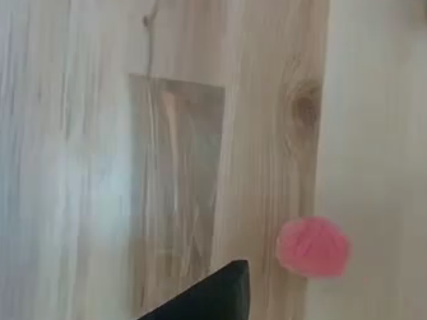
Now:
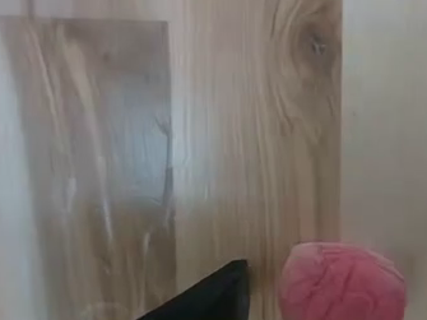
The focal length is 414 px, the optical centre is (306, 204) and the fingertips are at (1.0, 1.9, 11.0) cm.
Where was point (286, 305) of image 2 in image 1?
[281, 250]
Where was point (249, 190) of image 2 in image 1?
[261, 190]
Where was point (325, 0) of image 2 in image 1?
[313, 86]
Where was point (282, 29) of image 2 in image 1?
[288, 99]
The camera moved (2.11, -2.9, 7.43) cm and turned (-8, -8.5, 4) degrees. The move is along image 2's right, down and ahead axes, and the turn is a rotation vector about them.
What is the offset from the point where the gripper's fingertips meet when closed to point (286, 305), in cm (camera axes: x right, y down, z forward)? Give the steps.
In image 1: (281, 250)
Lens distortion: small
Corrected for the turn = (281, 250) rotated by (8, 8.5, -4) degrees = (344, 191)
Disparity in y = 191 − 305 = -114 px
Pixels from centre = 191 − 204 = -13 px
Depth = (focal length × move down − pixels from centre × move ahead) ÷ disparity = (414 × (-2.9) − (-13) × 7.43) ÷ (-114) = (-1200.6 − (-96.59)) ÷ (-114) = -1104.01 ÷ (-114) = 9.7 cm
Right of the camera = (x − centre x) × depth ÷ focal length = (286 − 306) × 9.7 ÷ 414 = -0.5 cm
Down from the camera = (y − centre y) × depth ÷ focal length = (305 − 204) × 9.7 ÷ 414 = 2.4 cm
From the fingertips = (right, down, depth) − fingertips = (-0.5, 2.4, 9.7) − (1.0, 1.9, 11.0) = (-1.5, 0.5, -1.3) cm
Between the fingers? yes
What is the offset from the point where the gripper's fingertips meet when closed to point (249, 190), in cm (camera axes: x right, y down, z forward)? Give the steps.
In image 1: (261, 190)
Lens distortion: small
Corrected for the turn = (261, 190) rotated by (8, 8.5, -4) degrees = (320, 133)
Disparity in x = 320 − 249 = 71 px
Pixels from centre = 320 − 306 = 14 px
Depth = (focal length × move right − pixels from centre × move ahead) ÷ disparity = (414 × 2.11 − 14 × 7.43) ÷ 71 = (873.54 − 104.02) ÷ 71 = 769.52 ÷ 71 = 10.8 cm
Right of the camera = (x − centre x) × depth ÷ focal length = (249 − 306) × 10.8 ÷ 414 = -1.5 cm
Down from the camera = (y − centre y) × depth ÷ focal length = (190 − 204) × 10.8 ÷ 414 = -0.4 cm
From the fingertips = (right, down, depth) − fingertips = (-1.5, -0.4, 10.8) − (1.0, 1.9, 11.0) = (-2.5, -2.3, -0.2) cm
Between the fingers? no
